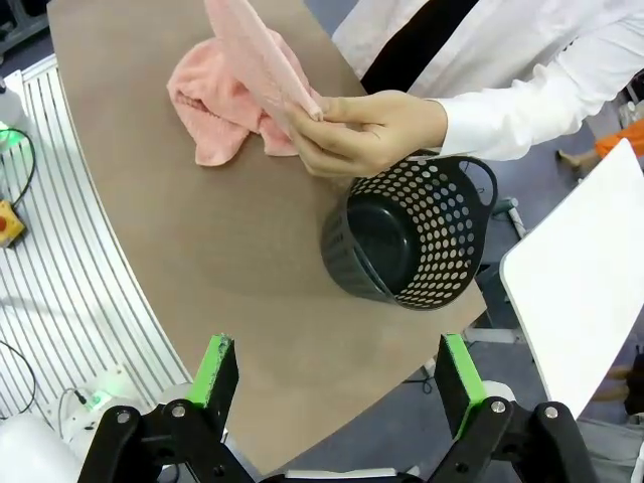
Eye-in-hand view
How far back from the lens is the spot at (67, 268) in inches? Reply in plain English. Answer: 25.7 in from the camera.
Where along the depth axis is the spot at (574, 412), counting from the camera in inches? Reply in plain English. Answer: Its depth is about 32.5 in.
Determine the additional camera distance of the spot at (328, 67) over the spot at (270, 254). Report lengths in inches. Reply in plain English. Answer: Just about 3.9 in.
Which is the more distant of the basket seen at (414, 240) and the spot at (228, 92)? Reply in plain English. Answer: The basket seen at (414, 240) is more distant.
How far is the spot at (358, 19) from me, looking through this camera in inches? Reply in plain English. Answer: Estimated at 27.2 in.
